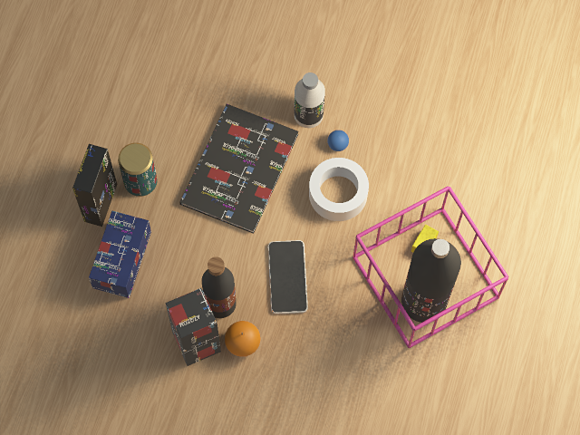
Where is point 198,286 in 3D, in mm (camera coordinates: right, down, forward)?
(-175, 134, 2857)

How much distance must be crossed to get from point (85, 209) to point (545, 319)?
90.3 cm

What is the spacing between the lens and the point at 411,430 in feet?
9.060

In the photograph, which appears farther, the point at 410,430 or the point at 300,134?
the point at 300,134

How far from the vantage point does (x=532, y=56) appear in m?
3.035

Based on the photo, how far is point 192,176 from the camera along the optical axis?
2.921 meters

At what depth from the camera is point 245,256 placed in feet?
9.446

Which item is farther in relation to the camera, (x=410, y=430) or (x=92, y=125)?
(x=92, y=125)

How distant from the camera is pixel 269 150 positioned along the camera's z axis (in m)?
2.942

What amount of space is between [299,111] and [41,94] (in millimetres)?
529

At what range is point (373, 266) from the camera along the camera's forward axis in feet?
9.007

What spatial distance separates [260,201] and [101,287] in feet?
1.157

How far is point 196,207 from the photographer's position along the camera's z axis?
2.898 meters

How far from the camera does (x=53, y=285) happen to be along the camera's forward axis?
9.371 ft

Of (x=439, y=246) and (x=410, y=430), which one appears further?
(x=410, y=430)

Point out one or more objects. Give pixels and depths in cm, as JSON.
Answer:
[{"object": "can", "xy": [138, 169], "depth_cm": 281.0}, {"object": "book", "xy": [239, 168], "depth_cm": 292.8}]

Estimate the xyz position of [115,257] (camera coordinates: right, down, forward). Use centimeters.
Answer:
(-33.0, 7.6, 280.7)

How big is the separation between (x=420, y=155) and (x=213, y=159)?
413 millimetres
